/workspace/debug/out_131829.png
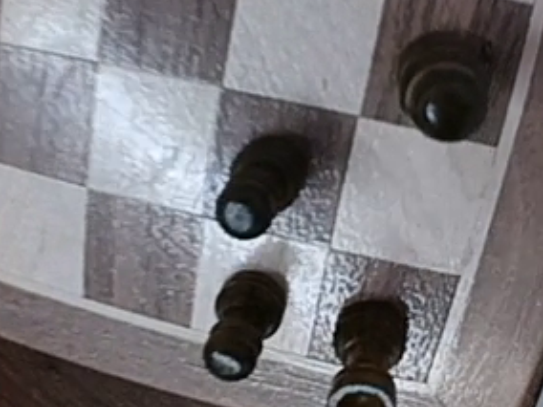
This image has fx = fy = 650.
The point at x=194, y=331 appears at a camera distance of 16.0 centimeters.
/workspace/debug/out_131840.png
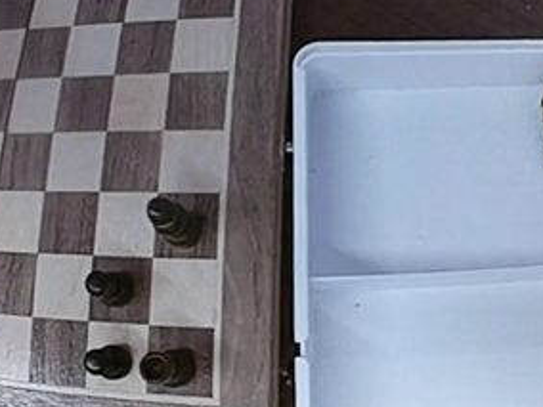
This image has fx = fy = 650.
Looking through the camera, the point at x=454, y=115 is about 31.1 centimeters away.
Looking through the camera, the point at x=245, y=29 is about 31.7 centimeters away.
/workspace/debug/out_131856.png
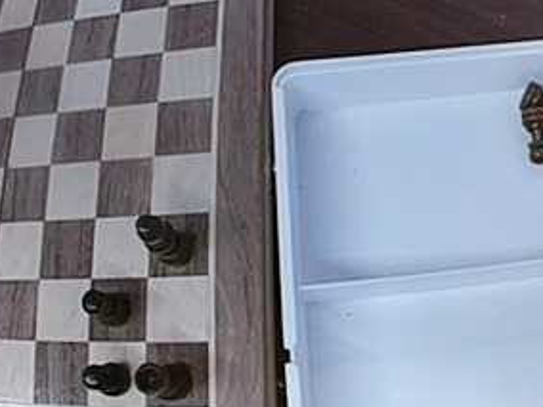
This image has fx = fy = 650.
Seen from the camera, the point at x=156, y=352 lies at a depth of 29.0 centimeters.
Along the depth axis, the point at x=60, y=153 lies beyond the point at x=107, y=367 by 5.8 centimeters.
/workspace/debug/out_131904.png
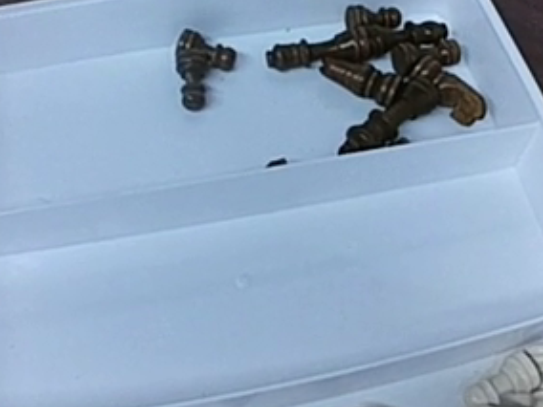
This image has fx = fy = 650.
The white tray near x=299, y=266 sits 25.4 centimeters from the camera.
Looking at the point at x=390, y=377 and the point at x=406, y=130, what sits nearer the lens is the point at x=390, y=377.
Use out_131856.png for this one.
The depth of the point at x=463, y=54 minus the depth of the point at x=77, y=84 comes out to -5.4 centimeters.
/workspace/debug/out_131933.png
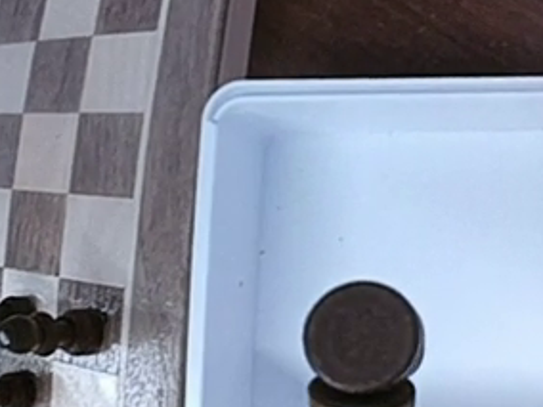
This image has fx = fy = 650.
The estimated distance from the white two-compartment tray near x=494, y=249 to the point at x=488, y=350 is 3.2 centimeters.
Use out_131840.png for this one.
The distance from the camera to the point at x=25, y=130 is 31.9 centimeters.
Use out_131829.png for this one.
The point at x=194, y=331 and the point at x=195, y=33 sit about 7.2 centimeters from each other.
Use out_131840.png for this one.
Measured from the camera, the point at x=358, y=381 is 28.6 centimeters away.
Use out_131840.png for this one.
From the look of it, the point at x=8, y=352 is 29.0 centimeters from the camera.
